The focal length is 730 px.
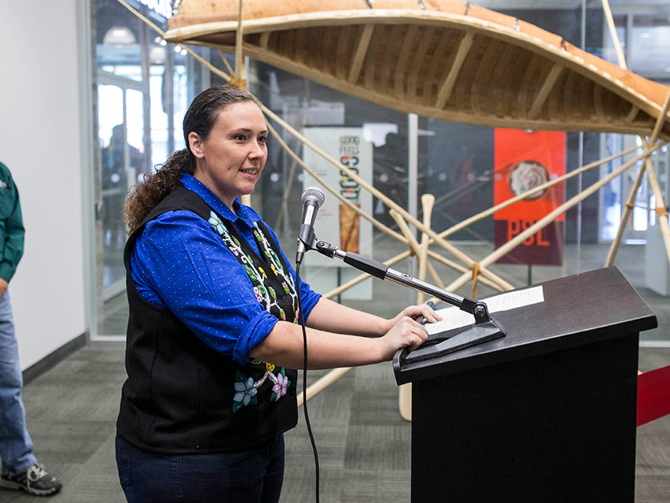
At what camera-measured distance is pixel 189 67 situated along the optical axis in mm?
4587

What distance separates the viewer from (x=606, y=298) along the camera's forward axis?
48.0 inches

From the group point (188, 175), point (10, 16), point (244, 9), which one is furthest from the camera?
point (10, 16)

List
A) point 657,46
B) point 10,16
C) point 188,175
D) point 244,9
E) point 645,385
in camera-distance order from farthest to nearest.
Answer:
point 657,46
point 10,16
point 244,9
point 645,385
point 188,175

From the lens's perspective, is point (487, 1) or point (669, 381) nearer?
point (669, 381)

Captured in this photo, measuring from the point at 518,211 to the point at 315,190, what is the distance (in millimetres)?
3497

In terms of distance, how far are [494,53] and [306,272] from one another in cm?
224

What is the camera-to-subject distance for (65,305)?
14.2 ft

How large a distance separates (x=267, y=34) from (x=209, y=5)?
249 mm

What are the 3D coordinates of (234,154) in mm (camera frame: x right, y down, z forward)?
(-169, -163, 1239)

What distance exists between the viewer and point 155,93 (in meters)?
4.55

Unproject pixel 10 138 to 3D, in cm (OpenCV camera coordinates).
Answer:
(-159, -55, 361)

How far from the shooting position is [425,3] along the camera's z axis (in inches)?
98.5

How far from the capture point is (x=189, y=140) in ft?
4.21

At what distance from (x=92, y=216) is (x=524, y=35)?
3025 millimetres

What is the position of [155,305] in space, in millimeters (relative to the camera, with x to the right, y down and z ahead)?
(-288, 87, 1175)

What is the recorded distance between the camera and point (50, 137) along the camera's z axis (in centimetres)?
407

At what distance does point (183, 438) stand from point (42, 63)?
3.33 meters

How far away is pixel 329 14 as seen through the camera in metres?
2.43

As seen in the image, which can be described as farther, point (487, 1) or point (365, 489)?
point (487, 1)

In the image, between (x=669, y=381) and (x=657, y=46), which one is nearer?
(x=669, y=381)

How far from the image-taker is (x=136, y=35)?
4.57 meters

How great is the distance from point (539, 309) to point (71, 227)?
369cm
